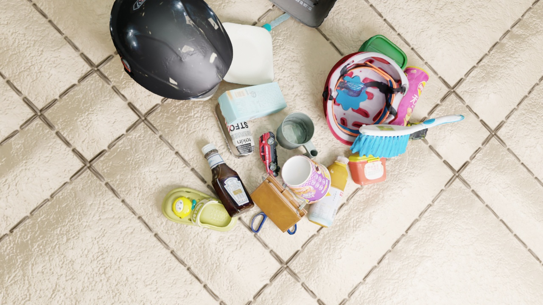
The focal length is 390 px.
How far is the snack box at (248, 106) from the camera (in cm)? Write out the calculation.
Opposite edges: (221, 109), (282, 94)
Real span ≈ 16.2 cm
Span in pixels = sqrt((282 - 221)^2 + (109 - 94)^2) = 63 px
Depth = focal length * real span / span in pixels = 390 * 16.2 / 63 = 100.3 cm
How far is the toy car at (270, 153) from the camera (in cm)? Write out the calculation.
Opposite edges: (269, 131), (274, 176)
Real span ≈ 11.9 cm
Span in pixels = sqrt((274 - 269)^2 + (176 - 131)^2) = 45 px
Depth = focal length * real span / span in pixels = 390 * 11.9 / 45 = 103.1 cm
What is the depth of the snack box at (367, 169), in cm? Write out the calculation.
Opposite edges: (349, 168), (385, 168)
Real span ≈ 9.8 cm
Span in pixels = 385 - 349 = 36 px
Depth = focal length * real span / span in pixels = 390 * 9.8 / 36 = 106.2 cm
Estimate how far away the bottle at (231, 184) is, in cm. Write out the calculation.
Opposite edges: (204, 145), (243, 213)
Real span ≈ 19.7 cm
Span in pixels = sqrt((243 - 204)^2 + (213 - 145)^2) = 78 px
Depth = focal length * real span / span in pixels = 390 * 19.7 / 78 = 98.5 cm
